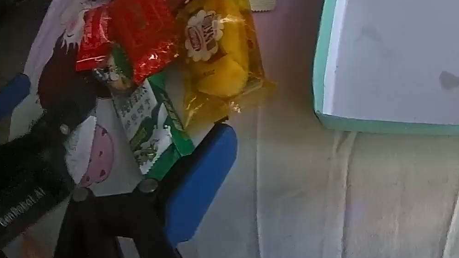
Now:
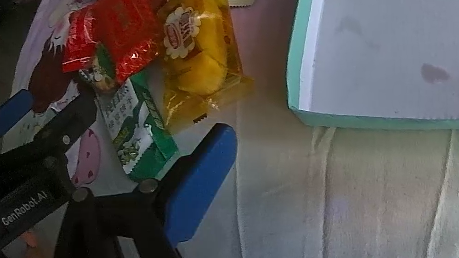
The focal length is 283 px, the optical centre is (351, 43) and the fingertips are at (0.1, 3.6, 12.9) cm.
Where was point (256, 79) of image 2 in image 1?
[278, 83]
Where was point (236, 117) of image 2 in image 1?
[258, 120]
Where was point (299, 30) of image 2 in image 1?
[324, 36]
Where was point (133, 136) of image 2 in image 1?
[151, 137]
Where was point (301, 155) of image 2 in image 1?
[322, 159]
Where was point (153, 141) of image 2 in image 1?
[172, 142]
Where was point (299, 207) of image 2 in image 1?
[318, 209]
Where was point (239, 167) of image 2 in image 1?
[259, 170]
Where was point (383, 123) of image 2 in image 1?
[403, 128]
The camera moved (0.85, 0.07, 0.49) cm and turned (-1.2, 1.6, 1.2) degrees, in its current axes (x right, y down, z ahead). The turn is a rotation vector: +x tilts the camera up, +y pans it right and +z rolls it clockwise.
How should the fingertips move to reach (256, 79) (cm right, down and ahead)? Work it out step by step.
Match in image 1: (278, 83)
Lens distortion: too large to triangulate
Estimated depth ~ 18.2 cm
Right of the camera ~ -6.4 cm
Down from the camera ~ 2.4 cm
Offset = (right, down, depth) - fingertips = (-6.4, 2.4, 18.2) - (0.1, 3.6, 12.9) = (-6.5, -1.2, 5.3) cm
Is that point where the fingertips would close? no
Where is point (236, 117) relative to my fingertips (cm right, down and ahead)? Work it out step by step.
Match in image 1: (258, 120)
Lens distortion: too large to triangulate
Estimated depth ~ 16.9 cm
Right of the camera ~ -7.5 cm
Down from the camera ~ 4.8 cm
Offset = (right, down, depth) - fingertips = (-7.5, 4.8, 16.9) - (0.1, 3.6, 12.9) = (-7.6, 1.2, 4.0) cm
Is that point where the fingertips would close? no
